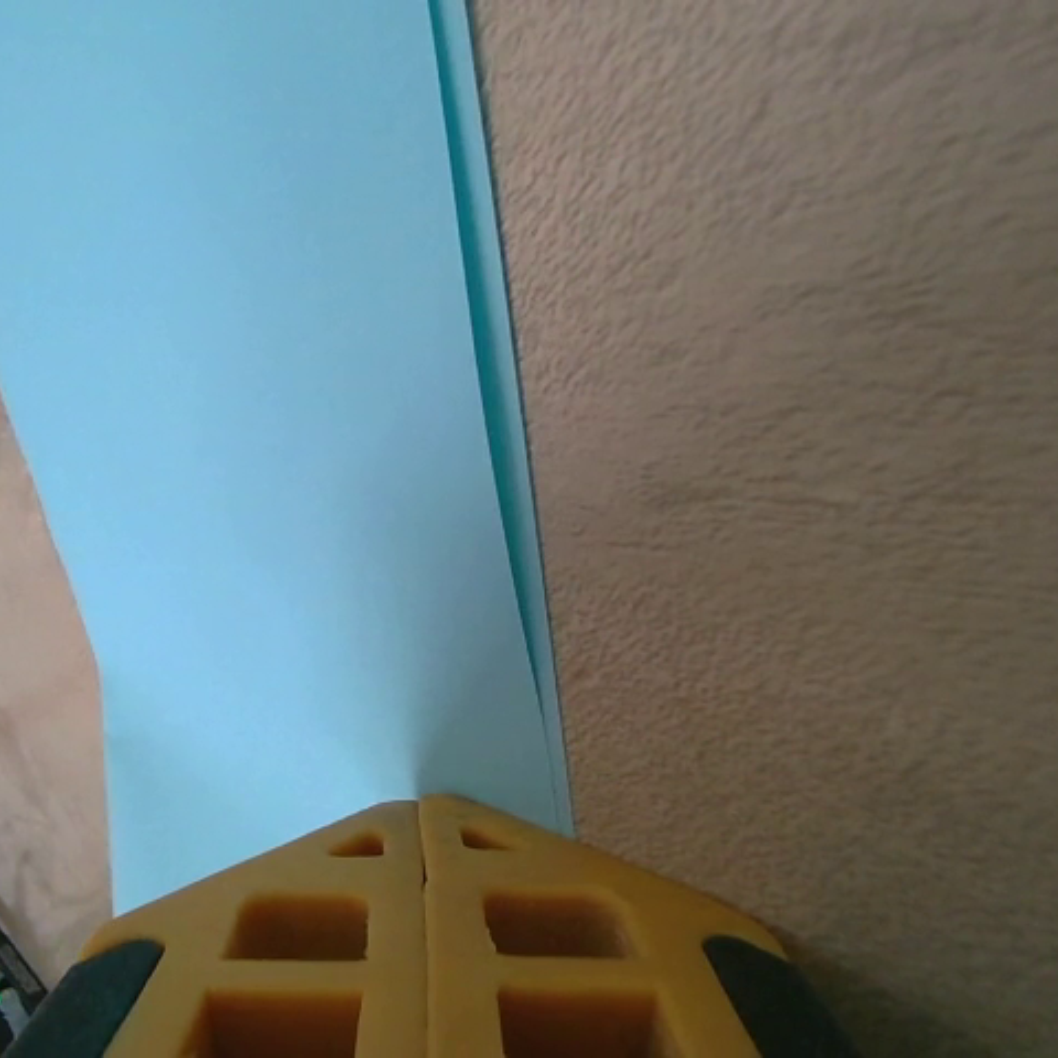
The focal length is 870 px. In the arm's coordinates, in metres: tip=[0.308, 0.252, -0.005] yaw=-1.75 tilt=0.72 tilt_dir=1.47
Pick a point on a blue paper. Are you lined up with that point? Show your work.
Blue paper: at (201, 210)
Spot straight below the gripper: (439, 836)
Offset right in the image ~ -0.025 m
Offset up in the image ~ 0.063 m
Image right, in the arm's axes = (cos(yaw), sin(yaw)) = (cos(-1.75), sin(-1.75)) = (-0.178, -0.984)
Image up, in the arm's axes = (-sin(yaw), cos(yaw)) = (0.984, -0.178)
Move = offset right * image right + offset up * image up = -0.025 * (-0.178, -0.984) + 0.063 * (0.984, -0.178) = (0.066, 0.013) m
Goal = tip + move = (0.308, 0.252) + (0.066, 0.013) = (0.374, 0.265) m
Distance to move = sqrt(0.066**2 + 0.013**2) = 0.067 m
Lined up (within 0.02 m)? 0.067 >= 0.02, so no
